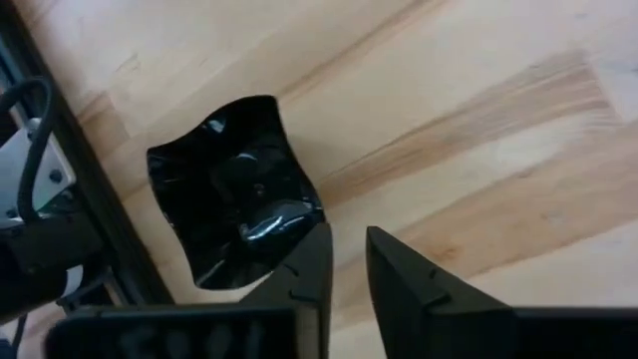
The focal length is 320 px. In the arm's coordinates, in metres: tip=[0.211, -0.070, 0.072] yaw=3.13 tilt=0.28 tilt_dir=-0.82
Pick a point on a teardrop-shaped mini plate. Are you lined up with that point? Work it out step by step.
Teardrop-shaped mini plate: at (253, 228)
Going straight down, the gripper lands at: (366, 196)
Gap right in the picture: about -0.055 m
Gap up in the picture: about -0.013 m
Picture right, in the arm's axes = (cos(yaw), sin(yaw)) = (cos(3.13), sin(3.13)) = (-1.000, 0.012)
Picture up, in the arm's axes = (-sin(yaw), cos(yaw)) = (-0.012, -1.000)
Move = gap right * picture right + gap up * picture up = -0.055 * (-1.000, 0.012) + (-0.013) * (-0.012, -1.000) = (0.055, 0.012) m
New position = tip + move = (0.211, -0.070) + (0.055, 0.012) = (0.266, -0.058) m
Length of the move = sqrt(0.055^2 + 0.012^2) = 0.056 m
Lined up (within 0.02 m)? 0.056 >= 0.02, so no
